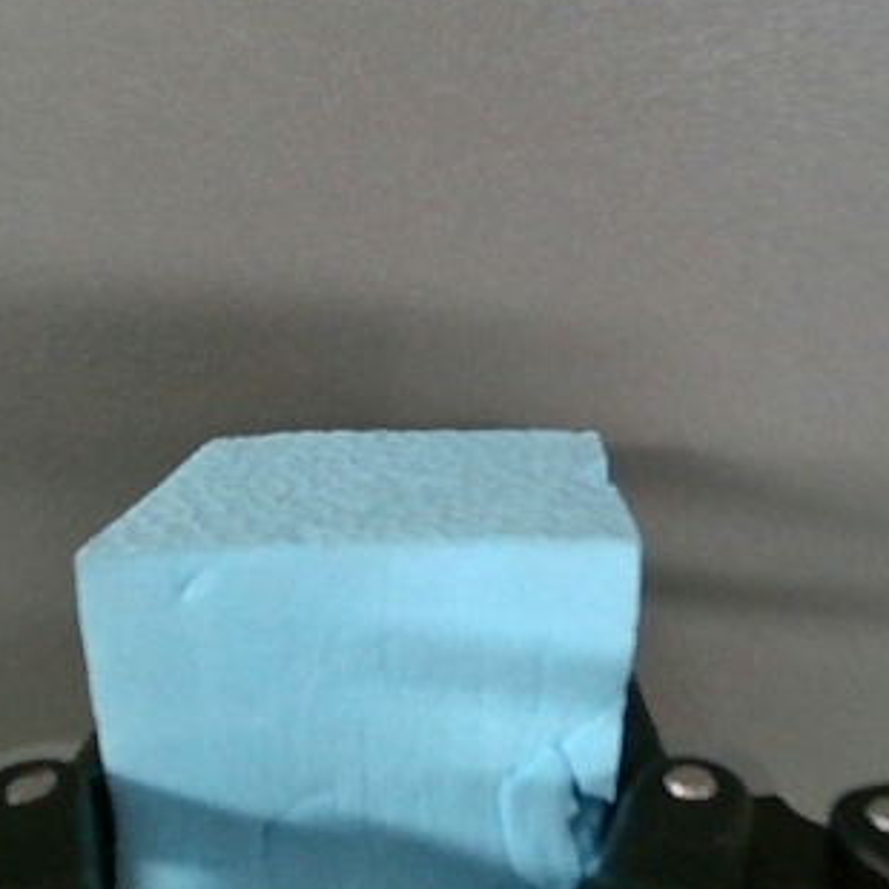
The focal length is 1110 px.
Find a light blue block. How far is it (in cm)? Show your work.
Location: (359, 640)
Endpoints: (96, 711), (620, 711)
Span in the image = 620 - 96 = 524 px
Physical span ≈ 6.0 cm
Distance from the camera = focal length × physical span / span in the image = 1110 × 6.0 / 524 = 12.7 cm
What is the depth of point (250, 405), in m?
0.20
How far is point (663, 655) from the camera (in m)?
0.20
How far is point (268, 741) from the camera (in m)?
0.13
